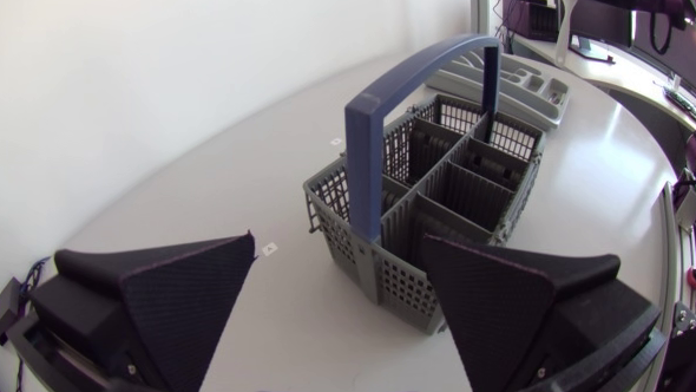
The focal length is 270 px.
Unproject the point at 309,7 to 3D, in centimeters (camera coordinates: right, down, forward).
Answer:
(-9.7, -48.9, 56.8)

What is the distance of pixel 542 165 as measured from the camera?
0.355 meters

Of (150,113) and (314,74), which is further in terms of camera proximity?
(314,74)

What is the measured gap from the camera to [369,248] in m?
0.186

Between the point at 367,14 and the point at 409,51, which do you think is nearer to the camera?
the point at 367,14

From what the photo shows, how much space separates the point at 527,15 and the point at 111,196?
1708mm

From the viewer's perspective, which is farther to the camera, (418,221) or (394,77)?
(418,221)

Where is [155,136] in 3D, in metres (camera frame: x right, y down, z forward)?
(-0.425, -0.123, 0.468)

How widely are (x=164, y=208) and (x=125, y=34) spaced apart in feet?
1.190

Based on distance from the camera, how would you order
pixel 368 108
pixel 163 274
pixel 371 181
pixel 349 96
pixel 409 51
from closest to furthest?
pixel 163 274
pixel 368 108
pixel 371 181
pixel 349 96
pixel 409 51

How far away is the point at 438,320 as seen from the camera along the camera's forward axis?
0.626 ft

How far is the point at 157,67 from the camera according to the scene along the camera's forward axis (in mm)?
402

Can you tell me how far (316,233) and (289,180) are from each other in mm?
121

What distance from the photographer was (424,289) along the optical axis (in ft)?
0.554

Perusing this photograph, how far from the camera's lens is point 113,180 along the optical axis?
16.95 inches

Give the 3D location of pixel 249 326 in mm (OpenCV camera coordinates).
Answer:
(-104, 143, 251)

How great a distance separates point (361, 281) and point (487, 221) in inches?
5.37

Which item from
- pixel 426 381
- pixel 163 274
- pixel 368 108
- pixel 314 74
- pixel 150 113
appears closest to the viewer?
pixel 163 274

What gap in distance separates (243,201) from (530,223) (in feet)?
1.348

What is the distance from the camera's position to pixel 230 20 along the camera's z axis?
459 millimetres

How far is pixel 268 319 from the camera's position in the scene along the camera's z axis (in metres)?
0.256

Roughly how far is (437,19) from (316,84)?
27.42 inches

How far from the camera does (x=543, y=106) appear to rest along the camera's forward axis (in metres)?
0.440
